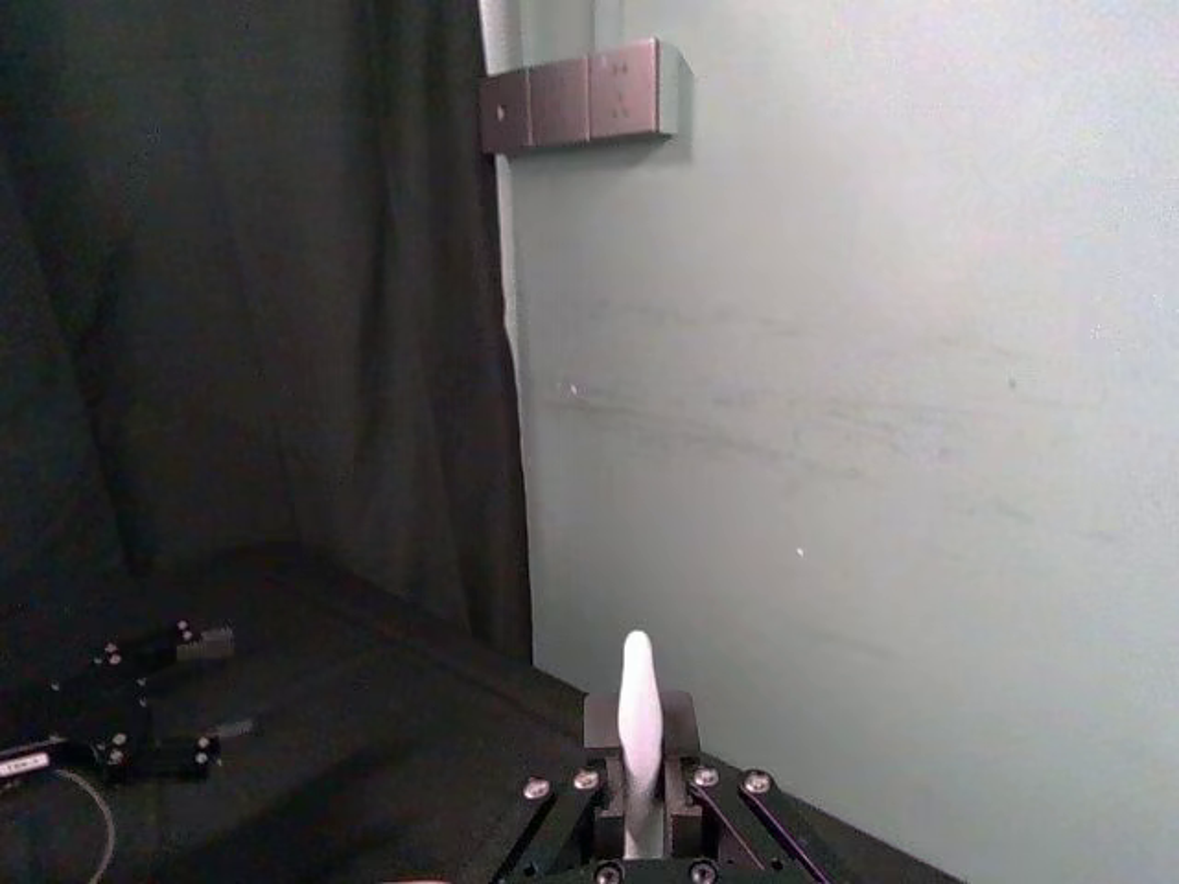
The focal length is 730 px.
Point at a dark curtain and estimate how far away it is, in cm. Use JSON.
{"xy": [242, 315], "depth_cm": 85.5}
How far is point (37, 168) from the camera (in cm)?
69.9
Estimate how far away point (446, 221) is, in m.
0.93
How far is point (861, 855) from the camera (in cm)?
44.7
